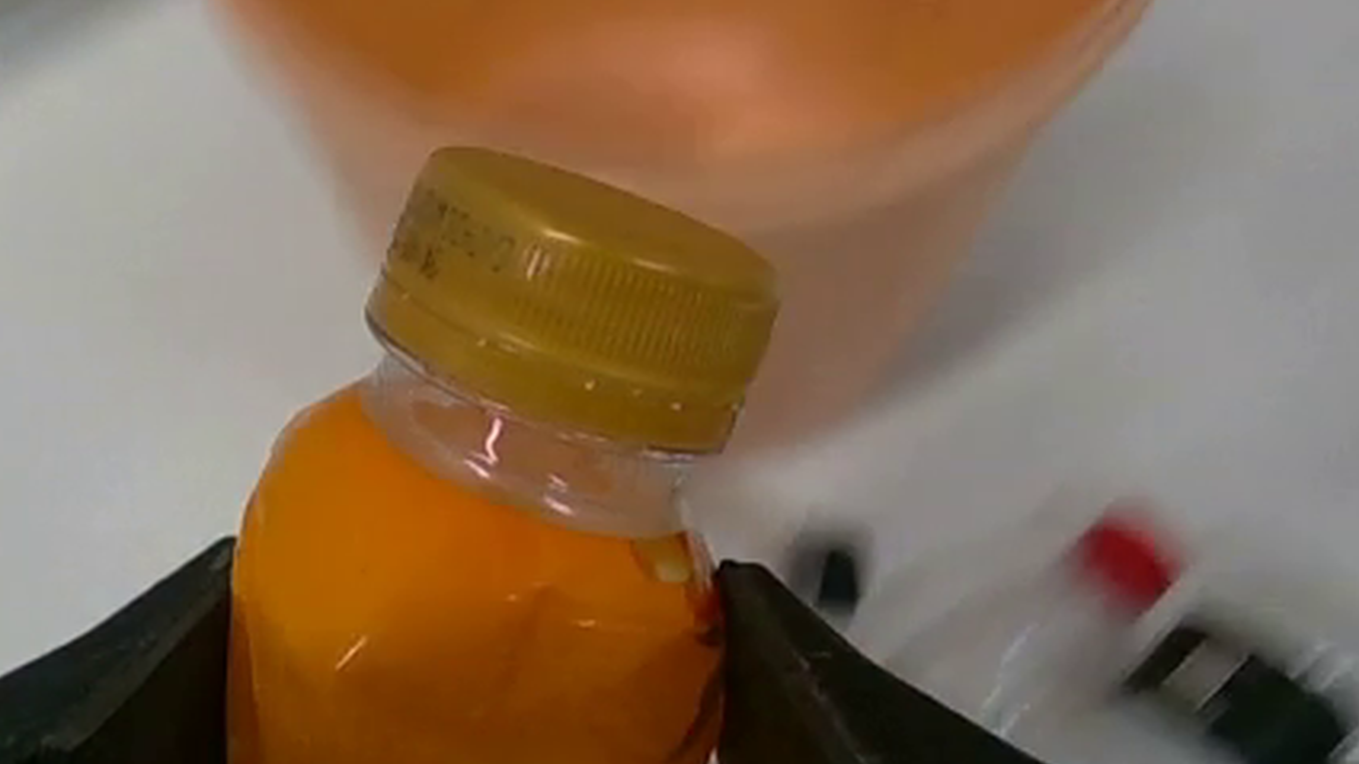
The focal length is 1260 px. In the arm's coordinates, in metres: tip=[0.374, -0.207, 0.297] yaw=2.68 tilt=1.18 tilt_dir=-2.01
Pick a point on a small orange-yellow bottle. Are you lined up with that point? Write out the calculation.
Small orange-yellow bottle: pixel (462, 749)
Where the gripper would land, going straight down: (489, 580)
Gap right in the picture ≈ 0.002 m
Gap up in the picture ≈ -0.021 m
Picture right, in the arm's axes = (cos(yaw), sin(yaw)) = (cos(2.68), sin(2.68)) = (-0.895, 0.445)
Picture up, in the arm's axes = (-sin(yaw), cos(yaw)) = (-0.445, -0.895)
Move = gap right × picture right + gap up × picture up = 0.002 × (-0.895, 0.445) + (-0.021) × (-0.445, -0.895) = (0.008, 0.020) m
Goal = tip + move = (0.374, -0.207) + (0.008, 0.020) = (0.382, -0.187) m
Distance to move = √(0.008² + 0.020²) = 0.022 m
Lined up (within 0.02 m)? 0.022 ≥ 0.02, so no
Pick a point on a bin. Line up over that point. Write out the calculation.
Bin: pixel (925, 206)
Where the gripper would land, going straight down: (489, 580)
Gap right in the picture ≈ 0.087 m
Gap up in the picture ≈ 0.114 m
Picture right, in the arm's axes = (cos(yaw), sin(yaw)) = (cos(2.68), sin(2.68)) = (-0.895, 0.445)
Picture up, in the arm's axes = (-sin(yaw), cos(yaw)) = (-0.445, -0.895)
Move = gap right × picture right + gap up × picture up = 0.087 × (-0.895, 0.445) + 0.114 × (-0.445, -0.895) = (-0.129, -0.063) m
Goal = tip + move = (0.374, -0.207) + (-0.129, -0.063) = (0.245, -0.270) m
Distance to move = √((-0.129)² + (-0.063)²) = 0.144 m
Lined up to begin with (within 0.02 m)? 0.144 ≥ 0.02, so no
